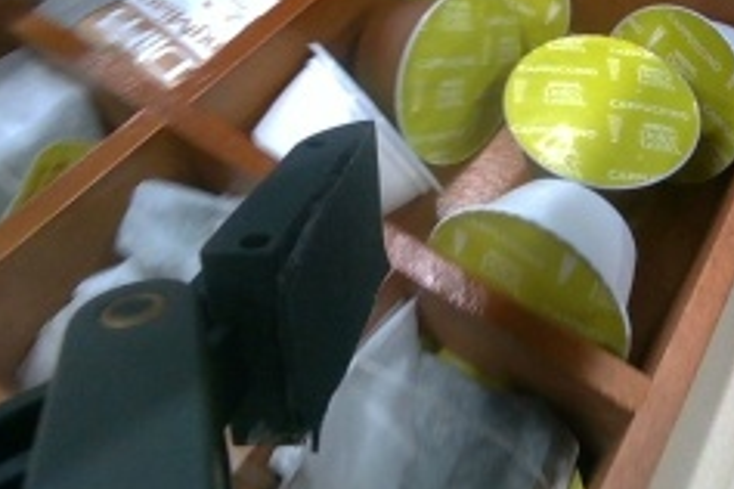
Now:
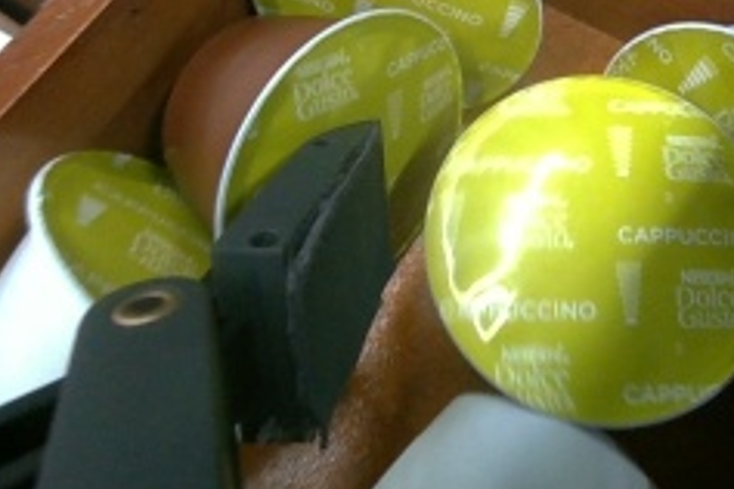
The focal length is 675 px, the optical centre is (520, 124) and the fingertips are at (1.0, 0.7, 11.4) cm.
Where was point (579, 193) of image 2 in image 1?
[588, 83]
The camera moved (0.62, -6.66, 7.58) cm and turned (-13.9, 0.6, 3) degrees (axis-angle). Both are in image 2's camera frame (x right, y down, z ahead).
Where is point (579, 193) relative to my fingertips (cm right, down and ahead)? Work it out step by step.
Match in image 1: (588, 83)
Lens distortion: small
Corrected for the turn = (588, 83) rotated by (13.9, -0.6, -3) degrees = (577, -91)
Shift in y = -91 − 193 = -284 px
Pixels from centre = -91 − 124 = -215 px
Depth = (focal length × move down − pixels from centre × move ahead) / shift = (675 × (-6.66) − (-215) × 7.58) / (-284) = (-4495.5 − (-1629.7)) / (-284) = -2865.8 / (-284) = 10.1 cm
Right of the camera = (x − centre x) × depth / focal length = (579 − 520) × 10.1 / 675 = 0.9 cm
Down from the camera = (y − centre y) × depth / focal length = (193 − 124) × 10.1 / 675 = 1.0 cm
From the fingertips = (right, down, depth) − fingertips = (0.9, 1.0, 10.1) − (1.0, 0.7, 11.4) = (-0.1, 0.3, -1.3) cm
If I closed now, would that point be between the fingertips? yes
